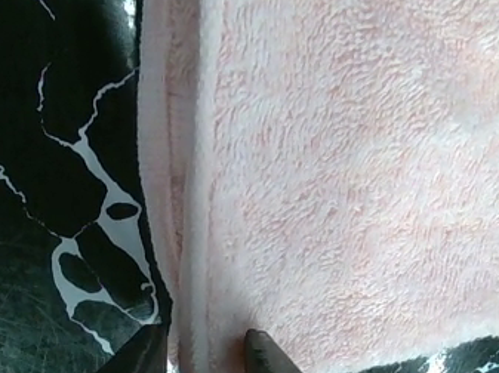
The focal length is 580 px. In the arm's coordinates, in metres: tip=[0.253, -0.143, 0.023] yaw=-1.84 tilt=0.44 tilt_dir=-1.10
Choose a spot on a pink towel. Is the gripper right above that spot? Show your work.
Pink towel: pixel (433, 132)
Where the gripper would land: (205, 345)
Offset right in the image ≈ 0.055 m
Offset up in the image ≈ 0.053 m
Image right, in the arm's axes = (cos(yaw), sin(yaw)) = (cos(-1.84), sin(-1.84)) = (-0.266, -0.964)
Image up, in the arm's axes = (-sin(yaw), cos(yaw)) = (0.964, -0.266)
Move = offset right × image right + offset up × image up = 0.055 × (-0.266, -0.964) + 0.053 × (0.964, -0.266) = (0.036, -0.067) m
Goal = tip + move = (0.253, -0.143) + (0.036, -0.067) = (0.289, -0.210) m
Distance to move = √(0.036² + (-0.067)²) = 0.076 m
Lined up (within 0.02 m)? 0.076 ≥ 0.02, so no
